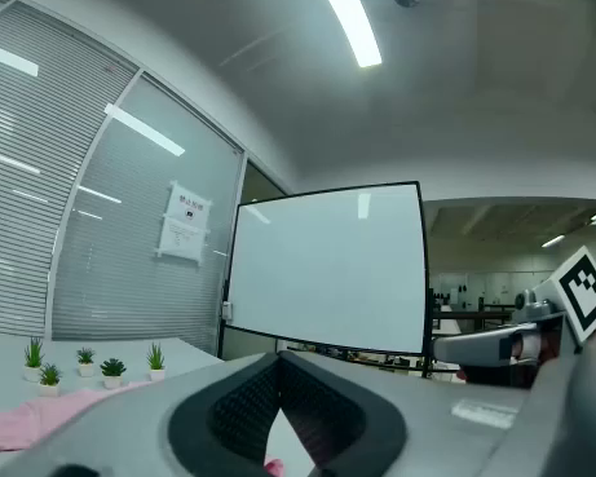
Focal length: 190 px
Prompt: Could you estimate how far the point at (290,313) is from the camera in millimeters? Use a full sentence.
Response: The depth at the point at (290,313) is 1057 millimeters.

Prompt: How much extra distance from the camera does the point at (199,135) have compared with the point at (321,247) in millimeters? Use a full sentence.
Response: Compared with the point at (321,247), the point at (199,135) is farther from the lens by 198 millimeters.

Prompt: Estimate the distance between the camera and the point at (195,106). [millimeters] Use a full sentence.
Response: Along the camera's viewing axis, the point at (195,106) is 1235 millimeters out.

Prompt: What distance is the point at (321,224) from the camera at in millimeters? Use a full sentence.
Response: From where the picture was taken, the point at (321,224) is about 1153 millimeters away.

Prompt: Camera-to-point at (291,274) range in millimeters? Use a full sentence.
Response: Along the camera's viewing axis, the point at (291,274) is 1125 millimeters out.

Prompt: Let me know the depth of the point at (279,150). [millimeters] Use a full sentence.
Response: From the viewpoint of this photo, the point at (279,150) is 2390 millimeters away.

Prompt: What is the distance between the point at (321,247) and the point at (290,313), measured point to point in millimeters? Use a full sentence.
Response: The 3D distance between the point at (321,247) and the point at (290,313) comes to 417 millimeters.

Prompt: Checking: how far is the point at (195,106) from the point at (321,224) in millimeters? Use a full sentence.
Response: The 3D distance between the point at (195,106) and the point at (321,224) comes to 1297 millimeters.

